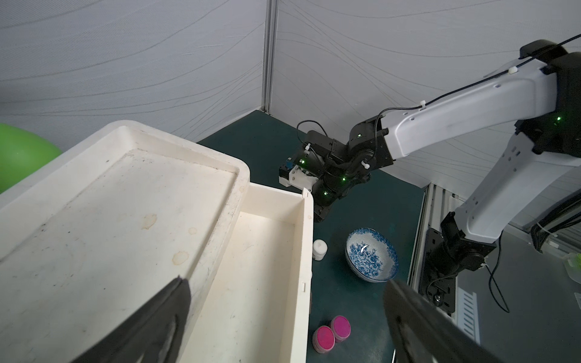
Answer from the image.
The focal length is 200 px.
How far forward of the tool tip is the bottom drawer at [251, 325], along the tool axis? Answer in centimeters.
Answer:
7.5 centimeters.
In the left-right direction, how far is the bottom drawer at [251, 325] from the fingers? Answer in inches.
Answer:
About 1.7 inches left.
